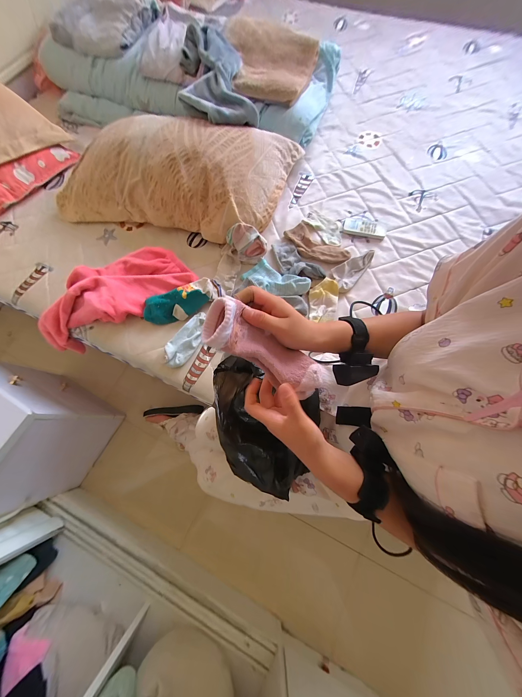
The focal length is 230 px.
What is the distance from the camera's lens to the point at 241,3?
3.815 feet

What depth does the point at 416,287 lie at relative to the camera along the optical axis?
2.154 feet

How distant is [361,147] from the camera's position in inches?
33.40

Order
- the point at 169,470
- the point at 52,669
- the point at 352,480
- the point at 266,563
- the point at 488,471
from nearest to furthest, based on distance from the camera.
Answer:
the point at 488,471 → the point at 352,480 → the point at 52,669 → the point at 266,563 → the point at 169,470

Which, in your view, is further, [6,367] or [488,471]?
[6,367]

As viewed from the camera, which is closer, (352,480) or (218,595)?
(352,480)

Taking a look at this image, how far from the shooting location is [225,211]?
64.7 centimetres

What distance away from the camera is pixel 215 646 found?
65.5 centimetres

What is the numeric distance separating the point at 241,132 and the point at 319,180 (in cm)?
29.6

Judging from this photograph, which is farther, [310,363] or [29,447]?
[29,447]

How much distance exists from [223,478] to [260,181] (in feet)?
2.640

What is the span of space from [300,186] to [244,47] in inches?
20.61

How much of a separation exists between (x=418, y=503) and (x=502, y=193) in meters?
1.083

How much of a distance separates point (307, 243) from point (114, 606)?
1270 mm

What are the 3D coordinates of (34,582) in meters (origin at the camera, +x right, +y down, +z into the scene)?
(-0.684, 0.703, 0.686)

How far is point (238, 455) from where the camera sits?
0.411 metres

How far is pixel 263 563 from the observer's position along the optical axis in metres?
1.070

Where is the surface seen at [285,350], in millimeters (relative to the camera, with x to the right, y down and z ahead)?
(33, 2, 303)

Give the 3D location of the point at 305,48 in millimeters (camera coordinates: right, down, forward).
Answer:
(157, -1056, 802)

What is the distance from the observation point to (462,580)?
186 millimetres

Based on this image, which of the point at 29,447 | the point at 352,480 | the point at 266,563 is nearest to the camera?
the point at 352,480

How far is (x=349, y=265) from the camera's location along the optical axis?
666mm

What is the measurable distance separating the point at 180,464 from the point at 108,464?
1.573 feet
